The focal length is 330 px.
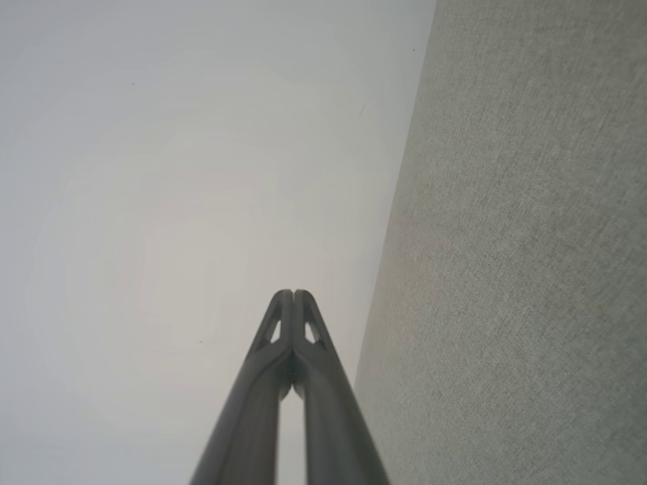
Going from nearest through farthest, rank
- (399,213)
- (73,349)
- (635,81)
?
(635,81) < (399,213) < (73,349)

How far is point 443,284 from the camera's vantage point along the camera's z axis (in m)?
0.260

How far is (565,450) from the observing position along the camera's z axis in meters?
0.155

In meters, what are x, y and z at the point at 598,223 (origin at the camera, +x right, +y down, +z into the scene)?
(0.109, -0.008, 0.141)

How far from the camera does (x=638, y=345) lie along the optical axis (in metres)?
0.126

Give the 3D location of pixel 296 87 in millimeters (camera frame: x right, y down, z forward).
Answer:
(-41, -233, 503)

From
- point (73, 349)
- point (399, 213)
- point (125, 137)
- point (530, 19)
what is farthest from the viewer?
point (73, 349)

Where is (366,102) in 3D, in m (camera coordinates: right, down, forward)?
(0.066, -0.217, 0.530)

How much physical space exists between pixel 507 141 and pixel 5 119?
604mm

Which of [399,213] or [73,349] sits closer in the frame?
[399,213]

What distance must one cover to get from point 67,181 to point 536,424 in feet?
2.014

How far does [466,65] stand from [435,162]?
0.073 m

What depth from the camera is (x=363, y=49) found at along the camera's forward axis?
1.614ft

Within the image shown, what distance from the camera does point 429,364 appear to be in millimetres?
279

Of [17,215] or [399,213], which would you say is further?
[17,215]

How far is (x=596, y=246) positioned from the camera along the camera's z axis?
14.2cm

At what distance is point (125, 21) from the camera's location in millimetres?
410

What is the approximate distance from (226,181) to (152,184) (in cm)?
11.6

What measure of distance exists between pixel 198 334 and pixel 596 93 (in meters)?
0.640

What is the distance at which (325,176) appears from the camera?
1.871ft

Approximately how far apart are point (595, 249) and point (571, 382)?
58mm

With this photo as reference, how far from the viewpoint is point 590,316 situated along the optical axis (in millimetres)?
144

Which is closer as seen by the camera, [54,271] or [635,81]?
[635,81]
